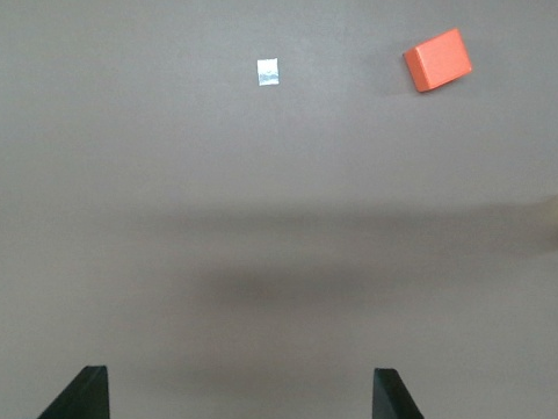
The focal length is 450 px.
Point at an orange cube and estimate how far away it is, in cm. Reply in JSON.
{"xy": [437, 60], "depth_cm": 48.0}
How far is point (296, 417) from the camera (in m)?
0.622
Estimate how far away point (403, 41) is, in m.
0.526
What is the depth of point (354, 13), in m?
0.523
